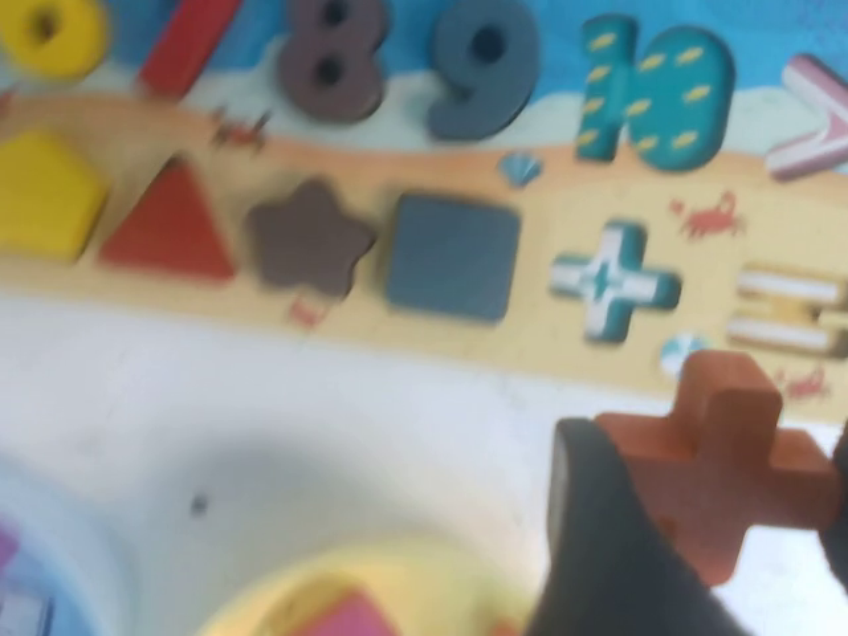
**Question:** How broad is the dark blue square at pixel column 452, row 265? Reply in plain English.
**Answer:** I'd put it at 3.3 cm.

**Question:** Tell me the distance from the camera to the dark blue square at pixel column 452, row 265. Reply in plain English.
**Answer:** The camera is 21.9 cm from the dark blue square at pixel column 452, row 265.

